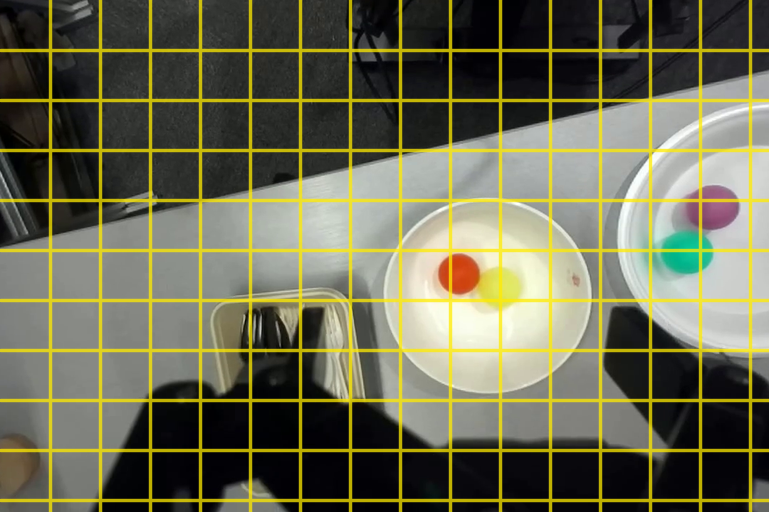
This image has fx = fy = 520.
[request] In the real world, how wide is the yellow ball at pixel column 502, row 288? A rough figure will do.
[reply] 4 centimetres.
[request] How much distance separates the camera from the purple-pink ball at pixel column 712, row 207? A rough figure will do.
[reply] 45 centimetres.
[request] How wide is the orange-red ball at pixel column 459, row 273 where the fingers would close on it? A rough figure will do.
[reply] 4 centimetres.
